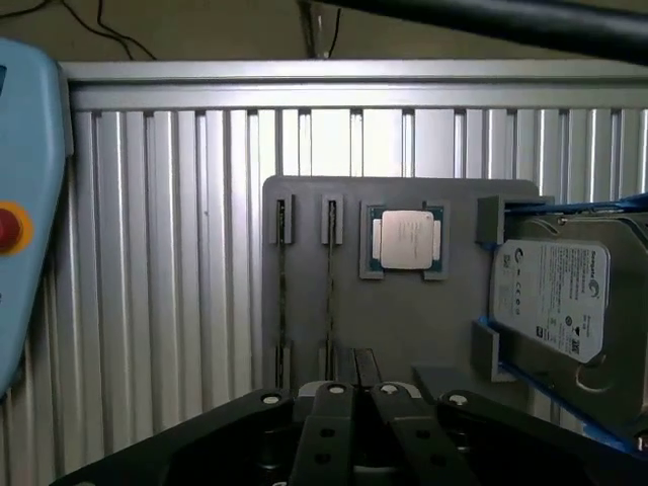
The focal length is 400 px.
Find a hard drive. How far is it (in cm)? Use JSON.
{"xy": [574, 333], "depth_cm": 20.1}
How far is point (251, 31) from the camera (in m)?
1.09
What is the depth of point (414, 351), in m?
0.30
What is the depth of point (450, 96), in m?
0.30
